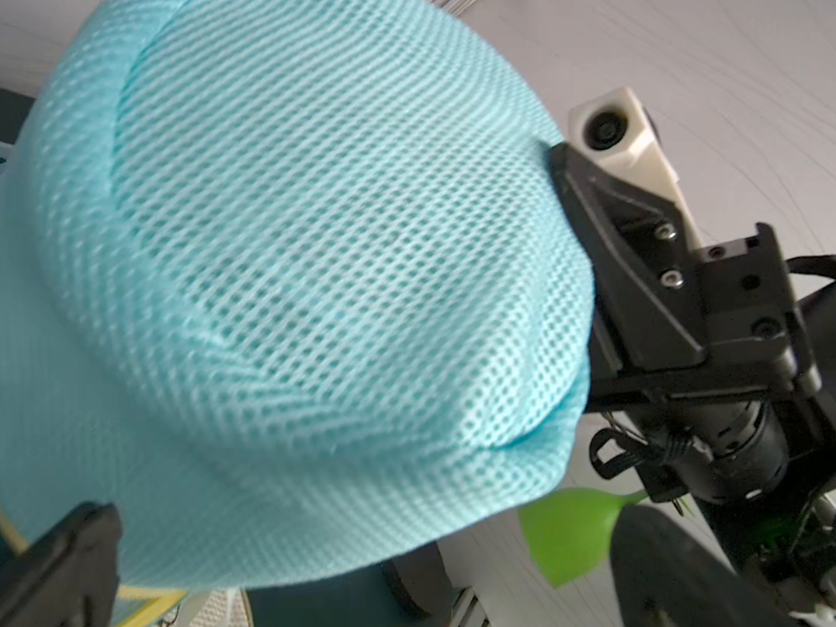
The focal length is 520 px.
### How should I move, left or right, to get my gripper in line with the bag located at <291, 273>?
The bag located at <291, 273>? left.

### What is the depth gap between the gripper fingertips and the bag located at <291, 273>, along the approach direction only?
Close to 2.9 centimetres.

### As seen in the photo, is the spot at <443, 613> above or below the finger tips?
The spot at <443, 613> appears below the finger tips in the photo.

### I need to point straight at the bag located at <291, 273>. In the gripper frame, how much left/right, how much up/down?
Move 1.5 centimetres to the left and 3.5 centimetres up.

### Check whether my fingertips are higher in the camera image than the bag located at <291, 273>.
No.

